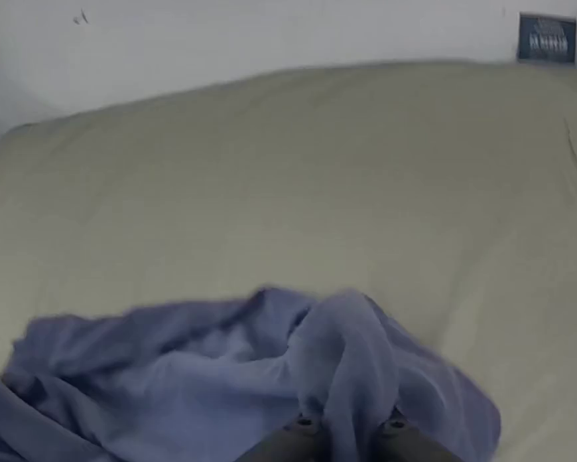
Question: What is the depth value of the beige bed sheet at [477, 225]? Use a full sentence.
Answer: Relative to the camera, the beige bed sheet at [477, 225] sits at a depth of 0.347 m.

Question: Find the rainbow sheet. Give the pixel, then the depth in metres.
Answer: This photo doesn't show any rainbow sheet.

